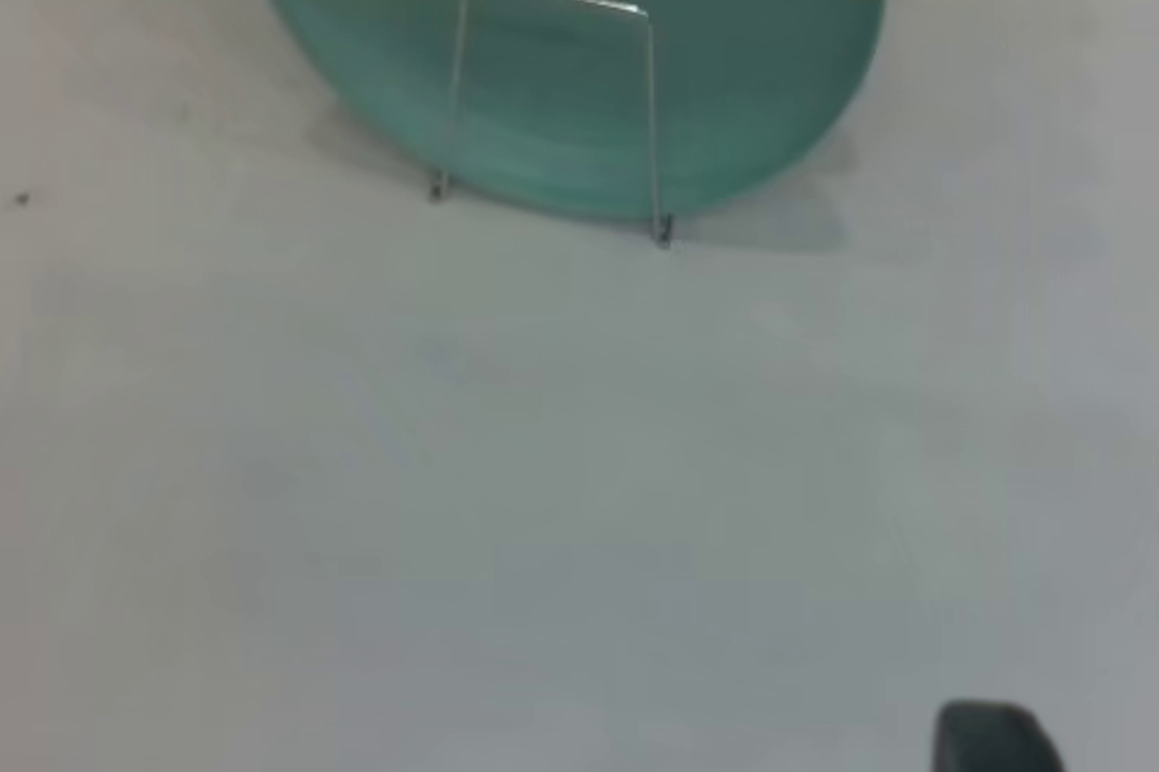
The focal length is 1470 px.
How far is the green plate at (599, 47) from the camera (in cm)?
50.5
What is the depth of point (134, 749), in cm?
42.8
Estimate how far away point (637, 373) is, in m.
0.510
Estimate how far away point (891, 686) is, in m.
0.459
